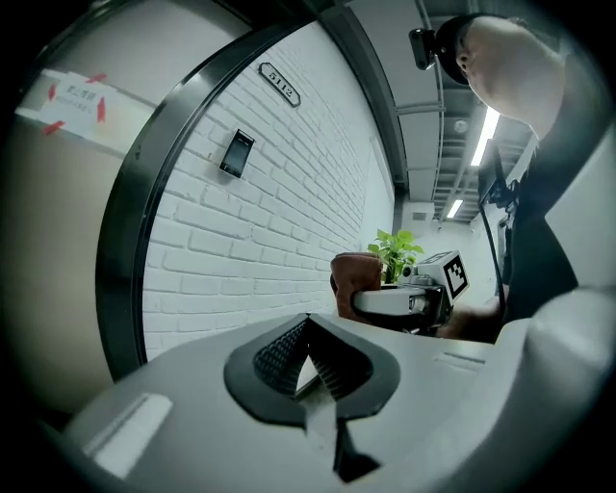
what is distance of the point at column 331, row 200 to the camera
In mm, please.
895 mm
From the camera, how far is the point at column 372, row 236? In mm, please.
1782 mm
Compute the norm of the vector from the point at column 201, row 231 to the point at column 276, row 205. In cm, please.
29.6 cm
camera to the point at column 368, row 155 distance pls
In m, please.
1.462 m
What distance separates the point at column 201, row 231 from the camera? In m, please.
0.358 m
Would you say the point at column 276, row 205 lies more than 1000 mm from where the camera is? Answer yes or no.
no
